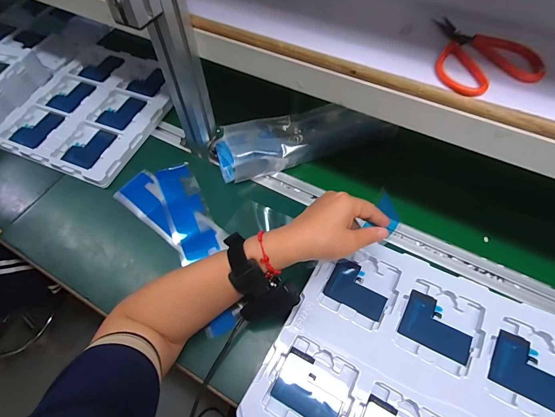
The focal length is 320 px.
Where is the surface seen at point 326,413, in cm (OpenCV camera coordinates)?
(5.4, 22.8, 34.4)

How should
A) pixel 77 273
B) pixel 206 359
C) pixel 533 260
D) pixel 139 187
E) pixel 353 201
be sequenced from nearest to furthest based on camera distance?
pixel 353 201
pixel 206 359
pixel 77 273
pixel 139 187
pixel 533 260

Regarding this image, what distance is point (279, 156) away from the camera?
0.523 m

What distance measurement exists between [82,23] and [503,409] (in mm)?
1079

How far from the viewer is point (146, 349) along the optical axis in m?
0.309

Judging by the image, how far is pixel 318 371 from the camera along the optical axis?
1.213ft

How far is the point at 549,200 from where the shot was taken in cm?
67.9

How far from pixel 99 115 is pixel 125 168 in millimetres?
144

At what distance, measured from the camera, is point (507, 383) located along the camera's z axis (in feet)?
1.150

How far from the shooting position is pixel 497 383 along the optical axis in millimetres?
349

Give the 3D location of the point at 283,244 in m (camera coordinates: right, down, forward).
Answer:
(0.006, 0.039, 0.334)

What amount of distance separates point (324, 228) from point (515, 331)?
0.263 meters

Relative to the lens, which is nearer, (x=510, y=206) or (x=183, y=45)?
(x=183, y=45)

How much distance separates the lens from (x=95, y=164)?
0.546 m

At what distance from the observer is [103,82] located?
0.659 metres

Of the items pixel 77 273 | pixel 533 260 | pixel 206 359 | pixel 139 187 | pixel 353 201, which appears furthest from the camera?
pixel 533 260

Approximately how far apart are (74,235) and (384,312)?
0.469m

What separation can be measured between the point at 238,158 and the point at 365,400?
366mm

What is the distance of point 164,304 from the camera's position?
0.353 m

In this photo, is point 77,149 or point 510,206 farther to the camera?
point 510,206

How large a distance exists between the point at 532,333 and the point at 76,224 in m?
0.637

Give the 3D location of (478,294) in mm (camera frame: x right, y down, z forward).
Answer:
(247, 106, 400)

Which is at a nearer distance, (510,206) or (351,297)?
(351,297)
